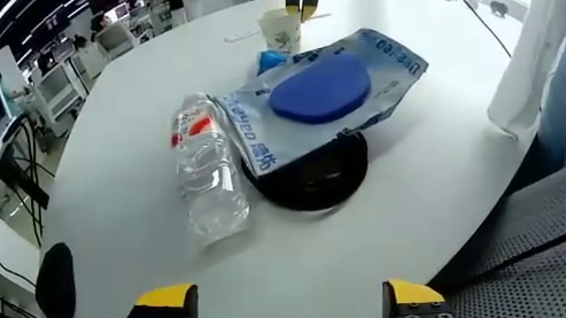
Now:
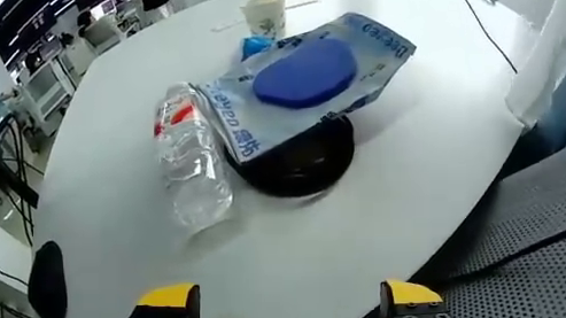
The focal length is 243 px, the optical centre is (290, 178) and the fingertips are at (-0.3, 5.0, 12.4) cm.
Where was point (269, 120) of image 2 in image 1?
[286, 135]
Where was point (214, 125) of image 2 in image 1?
[231, 138]
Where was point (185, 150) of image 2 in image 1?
[204, 162]
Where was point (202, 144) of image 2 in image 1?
[220, 156]
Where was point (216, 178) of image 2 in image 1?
[233, 190]
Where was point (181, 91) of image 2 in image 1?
[199, 102]
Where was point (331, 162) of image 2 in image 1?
[345, 177]
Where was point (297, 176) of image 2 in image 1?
[311, 189]
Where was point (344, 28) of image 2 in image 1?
[359, 44]
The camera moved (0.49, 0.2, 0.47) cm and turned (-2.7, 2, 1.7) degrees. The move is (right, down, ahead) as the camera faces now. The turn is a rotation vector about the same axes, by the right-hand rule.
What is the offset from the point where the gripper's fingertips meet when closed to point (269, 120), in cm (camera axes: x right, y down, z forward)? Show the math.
In image 1: (286, 135)
Lens distortion: small
Without the rotation = (286, 135) rotated by (2.7, -2, -1.7) degrees = (276, 123)
Parallax in x = 276 - 269 = 7 px, too small to triangulate
Estimated depth: about 20.3 cm
Right of the camera = (x - centre x) * depth / focal length = (269 - 290) * 20.3 / 243 = -1.8 cm
Down from the camera = (y - centre y) * depth / focal length = (120 - 178) * 20.3 / 243 = -4.8 cm
From the fingertips = (right, down, depth) - fingertips = (-1.8, -4.8, 20.3) - (-0.3, 5.0, 12.4) = (-1.5, -9.8, 7.9) cm
Would the fingertips close on that exact spot? no
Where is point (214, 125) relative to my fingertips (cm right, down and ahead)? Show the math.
In image 1: (231, 138)
Lens distortion: small
Without the rotation = (231, 138) rotated by (2.7, -2, -1.7) degrees = (220, 128)
Parallax in x = 220 - 214 = 6 px, too small to triangulate
Estimated depth: about 19.2 cm
Right of the camera: about -6.4 cm
Down from the camera: about -4.4 cm
From the fingertips = (right, down, depth) - fingertips = (-6.4, -4.4, 19.2) - (-0.3, 5.0, 12.4) = (-6.1, -9.4, 6.8) cm
Would the fingertips close on that exact spot? no
